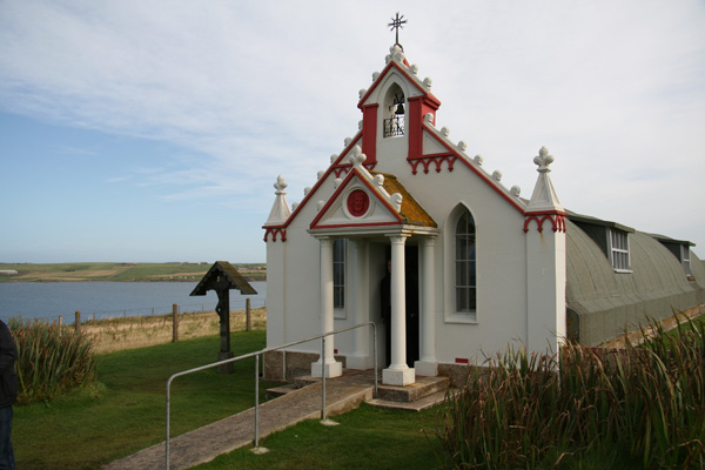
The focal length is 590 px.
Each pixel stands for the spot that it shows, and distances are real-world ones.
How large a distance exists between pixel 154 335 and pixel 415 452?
68.9ft

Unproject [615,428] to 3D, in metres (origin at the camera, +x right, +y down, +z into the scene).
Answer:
(2.75, 2.03, 6.22)

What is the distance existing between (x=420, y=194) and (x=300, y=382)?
481 cm

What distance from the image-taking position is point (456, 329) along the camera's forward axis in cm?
1256

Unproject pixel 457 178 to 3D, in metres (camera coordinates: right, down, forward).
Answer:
(2.26, -1.22, 12.74)

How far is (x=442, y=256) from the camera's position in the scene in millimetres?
12812

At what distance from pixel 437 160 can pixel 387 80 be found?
2334 mm

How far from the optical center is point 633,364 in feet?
20.9

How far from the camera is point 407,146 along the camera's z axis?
13.5m

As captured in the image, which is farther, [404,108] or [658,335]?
[404,108]

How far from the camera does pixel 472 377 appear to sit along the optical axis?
714cm

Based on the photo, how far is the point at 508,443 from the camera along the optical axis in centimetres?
585

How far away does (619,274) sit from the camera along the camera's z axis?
18.2 m

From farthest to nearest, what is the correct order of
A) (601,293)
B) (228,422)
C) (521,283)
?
(601,293), (521,283), (228,422)

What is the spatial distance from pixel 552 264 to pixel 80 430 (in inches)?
353

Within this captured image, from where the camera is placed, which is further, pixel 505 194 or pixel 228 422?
pixel 505 194

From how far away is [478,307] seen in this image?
1232cm

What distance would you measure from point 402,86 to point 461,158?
89.7 inches

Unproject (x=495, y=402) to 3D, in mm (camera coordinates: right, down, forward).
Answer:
(1428, 1675, 5934)

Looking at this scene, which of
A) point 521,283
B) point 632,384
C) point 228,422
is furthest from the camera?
point 521,283

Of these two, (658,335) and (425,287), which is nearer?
(658,335)

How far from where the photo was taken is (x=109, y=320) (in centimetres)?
3638

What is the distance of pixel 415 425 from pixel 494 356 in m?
3.26
